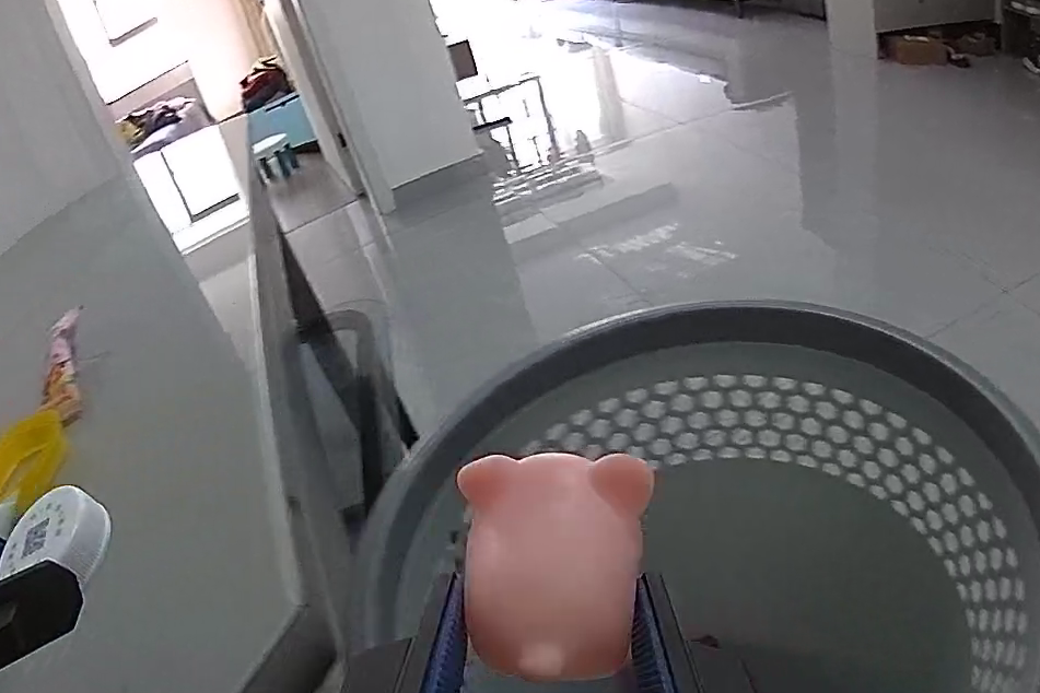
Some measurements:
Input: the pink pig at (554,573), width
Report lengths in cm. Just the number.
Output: 3.0
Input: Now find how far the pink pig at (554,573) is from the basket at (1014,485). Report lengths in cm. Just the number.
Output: 20.2
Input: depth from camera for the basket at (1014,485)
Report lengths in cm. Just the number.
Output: 20.9
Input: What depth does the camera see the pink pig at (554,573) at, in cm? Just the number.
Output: 10.8
